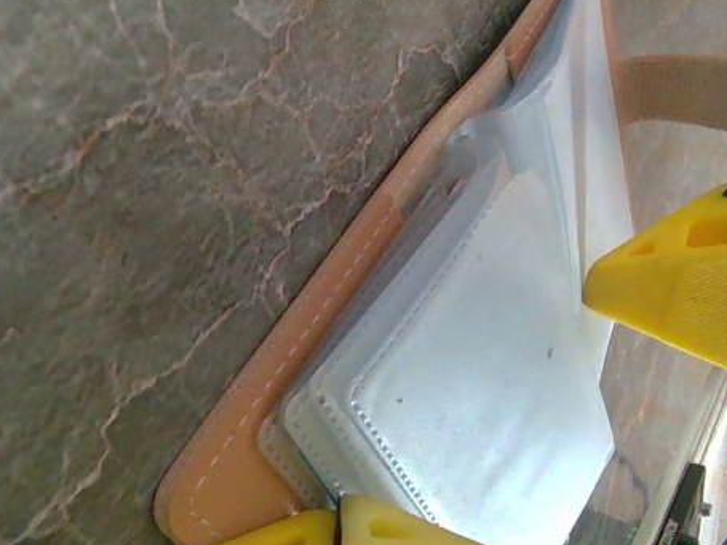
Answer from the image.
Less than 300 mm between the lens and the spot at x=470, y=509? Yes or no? Yes.
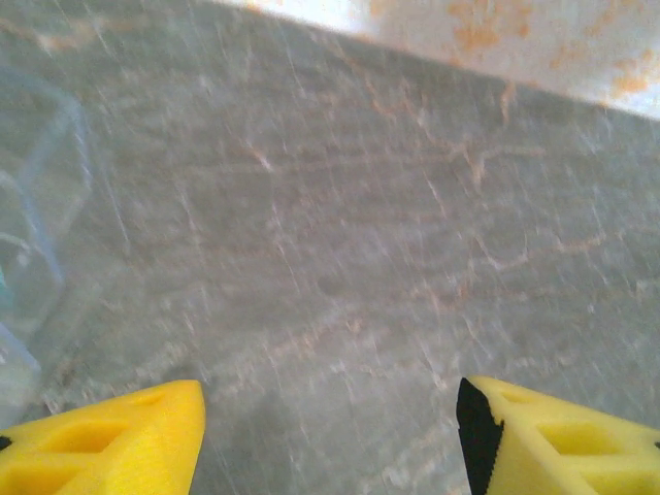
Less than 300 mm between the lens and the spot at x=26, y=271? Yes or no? Yes.
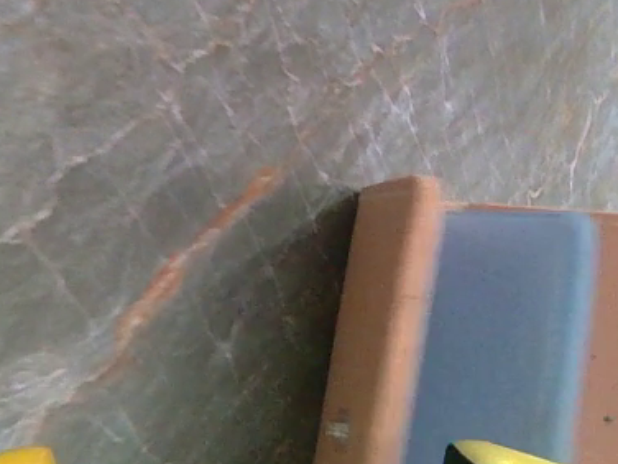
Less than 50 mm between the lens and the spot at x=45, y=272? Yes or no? No.
